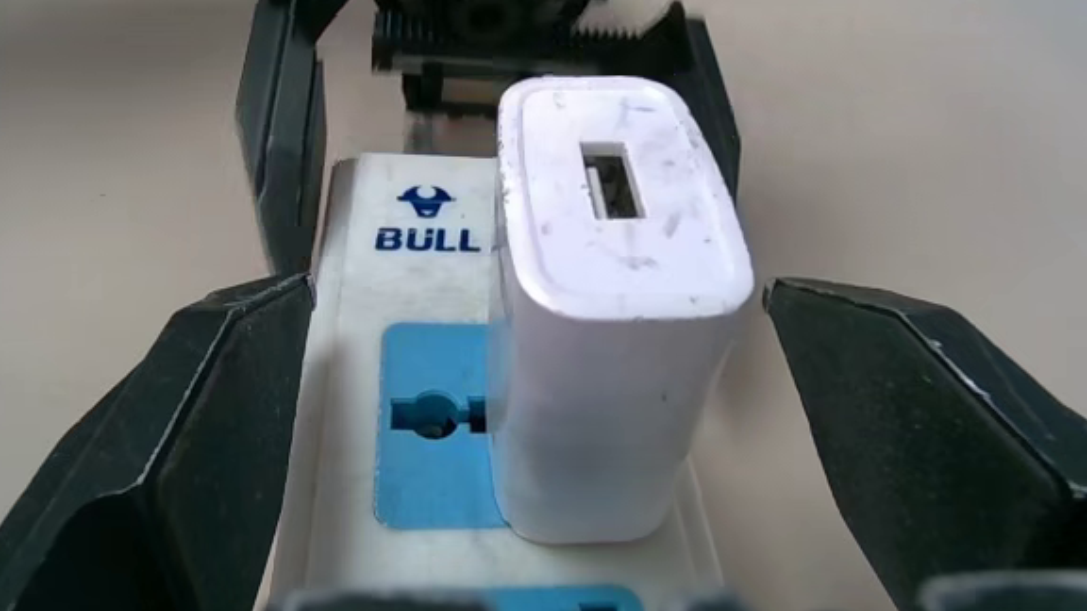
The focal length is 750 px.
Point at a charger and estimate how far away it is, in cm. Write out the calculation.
Pixel: (616, 283)
Edges: (507, 308), (739, 315)
Size in the image = sqrt((739 - 507)^2 + (315 - 308)^2) = 232 px
Physical size: about 2.5 cm
Depth = focal length * physical size / size in the image = 750 * 2.5 / 232 = 8.1 cm
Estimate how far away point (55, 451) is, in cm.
6.1
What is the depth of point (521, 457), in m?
0.09
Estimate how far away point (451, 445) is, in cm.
10.7
